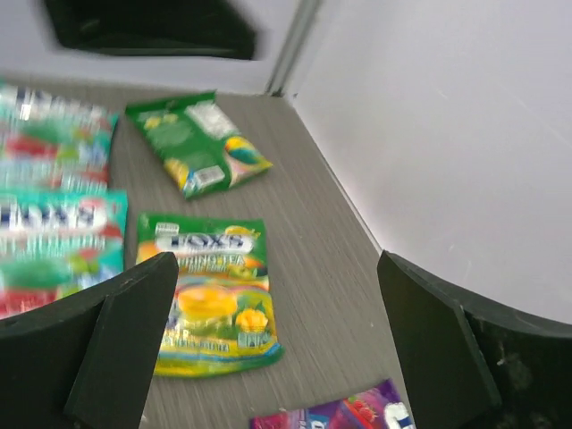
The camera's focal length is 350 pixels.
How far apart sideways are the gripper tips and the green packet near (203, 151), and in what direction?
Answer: 9.5 cm to the left
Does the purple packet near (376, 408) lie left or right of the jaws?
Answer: right
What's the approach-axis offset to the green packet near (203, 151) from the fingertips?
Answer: 26.4 cm
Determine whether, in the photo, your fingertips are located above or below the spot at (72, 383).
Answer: above
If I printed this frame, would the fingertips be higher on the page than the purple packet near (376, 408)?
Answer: yes
